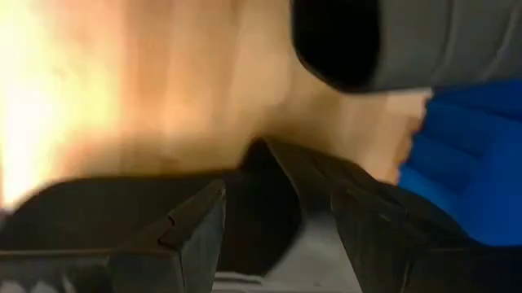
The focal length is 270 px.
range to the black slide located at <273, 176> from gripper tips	7.9 cm
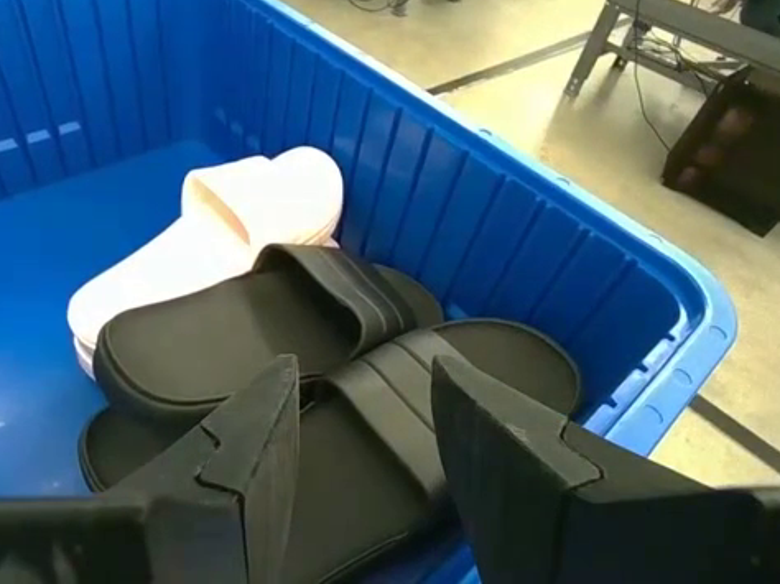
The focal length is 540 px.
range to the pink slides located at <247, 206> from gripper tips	30.5 cm
